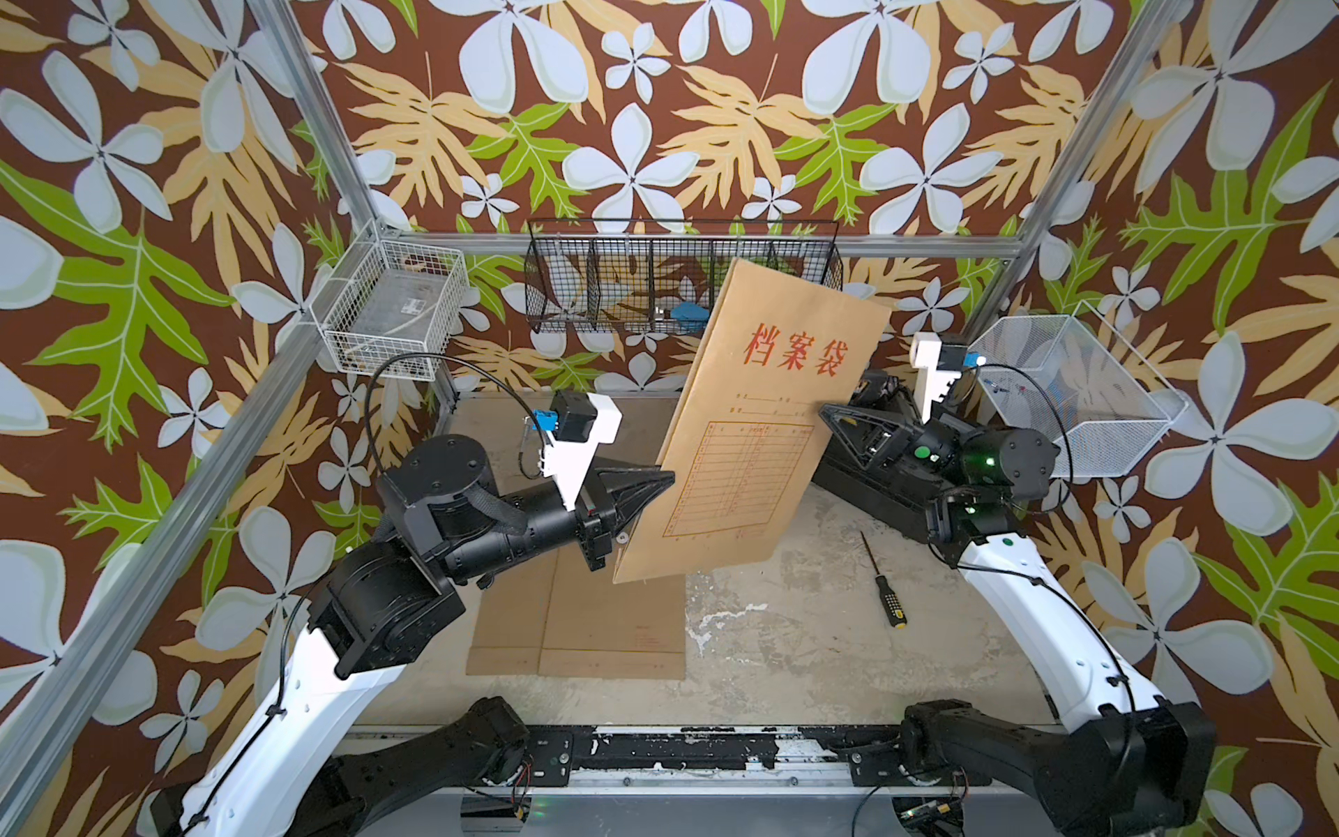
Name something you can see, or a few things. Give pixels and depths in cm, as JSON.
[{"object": "black yellow screwdriver", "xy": [892, 607], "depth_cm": 88.0}, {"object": "black yellow toolbox", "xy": [891, 492], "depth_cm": 92.1}]
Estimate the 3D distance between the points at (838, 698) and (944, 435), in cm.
49.0
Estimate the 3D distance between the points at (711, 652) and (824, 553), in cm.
29.0
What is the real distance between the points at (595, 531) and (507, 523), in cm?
7.1
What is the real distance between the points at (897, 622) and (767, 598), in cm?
21.9
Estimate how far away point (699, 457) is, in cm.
49.0
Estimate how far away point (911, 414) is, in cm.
53.6
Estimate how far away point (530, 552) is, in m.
0.41
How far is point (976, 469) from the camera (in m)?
0.51
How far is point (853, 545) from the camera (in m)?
0.98
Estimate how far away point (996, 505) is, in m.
0.51
